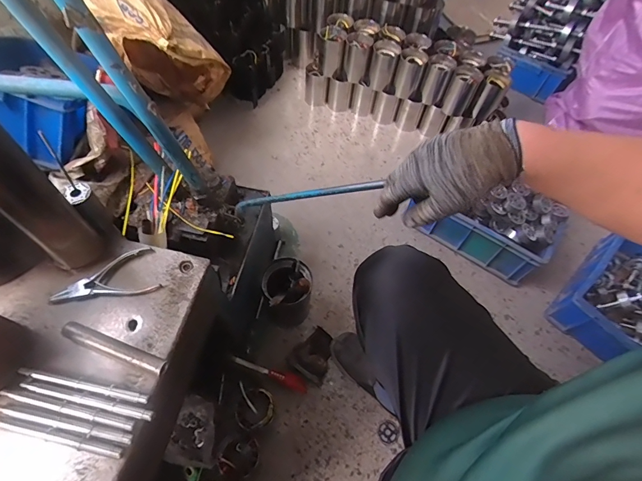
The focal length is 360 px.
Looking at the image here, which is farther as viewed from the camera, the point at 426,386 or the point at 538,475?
the point at 426,386

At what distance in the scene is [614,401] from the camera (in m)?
0.257

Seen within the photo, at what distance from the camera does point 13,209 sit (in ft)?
1.300

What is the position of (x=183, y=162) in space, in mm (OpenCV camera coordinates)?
(-226, -127, 586)

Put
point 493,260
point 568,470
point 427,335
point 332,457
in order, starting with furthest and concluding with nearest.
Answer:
1. point 493,260
2. point 332,457
3. point 427,335
4. point 568,470

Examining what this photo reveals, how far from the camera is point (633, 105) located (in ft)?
3.391

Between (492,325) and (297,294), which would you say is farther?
(297,294)

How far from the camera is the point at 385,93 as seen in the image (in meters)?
1.283

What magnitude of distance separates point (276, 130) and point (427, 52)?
0.577 metres

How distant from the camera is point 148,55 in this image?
101.2cm

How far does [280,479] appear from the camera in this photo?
0.765 m

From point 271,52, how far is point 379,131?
496 mm

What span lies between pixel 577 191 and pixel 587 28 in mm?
1232

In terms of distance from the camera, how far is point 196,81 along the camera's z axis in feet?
3.365

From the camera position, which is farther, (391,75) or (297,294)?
(391,75)

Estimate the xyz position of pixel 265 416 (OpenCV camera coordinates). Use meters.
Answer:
(-0.122, 0.390, 0.790)

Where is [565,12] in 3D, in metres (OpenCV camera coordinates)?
(0.862, -0.805, 1.261)

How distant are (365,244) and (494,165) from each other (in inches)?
28.80

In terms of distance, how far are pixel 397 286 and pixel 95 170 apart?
0.598 meters

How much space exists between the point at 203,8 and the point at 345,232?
0.845 metres

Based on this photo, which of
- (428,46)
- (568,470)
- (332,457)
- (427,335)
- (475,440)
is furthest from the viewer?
(428,46)

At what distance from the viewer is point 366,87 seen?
128.6 centimetres

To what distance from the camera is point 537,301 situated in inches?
39.59
